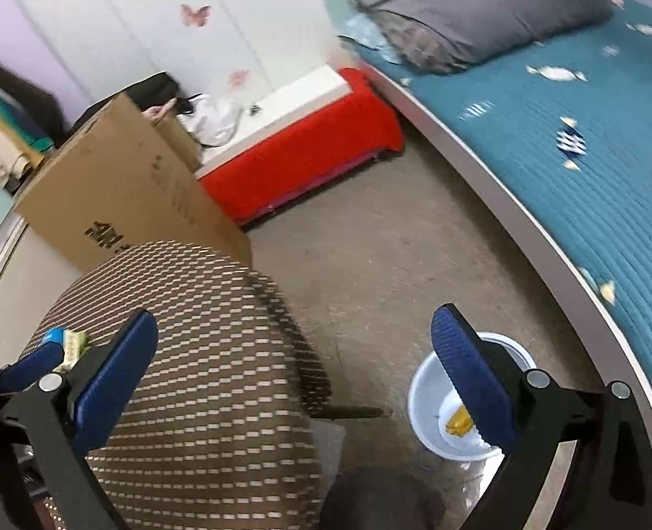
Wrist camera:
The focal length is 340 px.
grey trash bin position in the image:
(x=437, y=403)
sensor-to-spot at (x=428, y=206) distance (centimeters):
118
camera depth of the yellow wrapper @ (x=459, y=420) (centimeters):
71
